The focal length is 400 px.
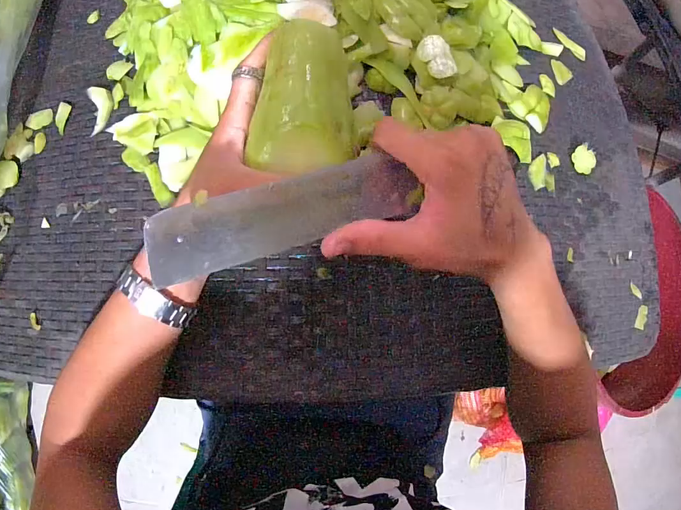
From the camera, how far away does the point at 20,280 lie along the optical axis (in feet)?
0.994

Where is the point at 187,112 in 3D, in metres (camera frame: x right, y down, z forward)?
(-0.141, -0.139, 0.340)

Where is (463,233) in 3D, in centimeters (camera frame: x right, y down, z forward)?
(7.6, -1.3, 23.5)

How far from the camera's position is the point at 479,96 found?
1.239ft

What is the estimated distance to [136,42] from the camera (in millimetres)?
337

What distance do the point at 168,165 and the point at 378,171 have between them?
0.214 m

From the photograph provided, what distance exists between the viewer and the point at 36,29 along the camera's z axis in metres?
0.356

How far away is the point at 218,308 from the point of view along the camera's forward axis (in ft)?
1.072

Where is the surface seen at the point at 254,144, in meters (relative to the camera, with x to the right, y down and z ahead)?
(-0.050, -0.067, 0.228)

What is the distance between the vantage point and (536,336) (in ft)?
0.847

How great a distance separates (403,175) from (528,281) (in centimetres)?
11.3

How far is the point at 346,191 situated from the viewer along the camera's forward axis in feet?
0.745

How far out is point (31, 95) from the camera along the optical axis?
336 millimetres

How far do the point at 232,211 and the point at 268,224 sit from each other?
0.067 feet

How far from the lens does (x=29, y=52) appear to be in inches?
13.60

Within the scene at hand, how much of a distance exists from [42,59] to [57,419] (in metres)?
0.433

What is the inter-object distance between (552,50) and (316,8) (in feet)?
1.051
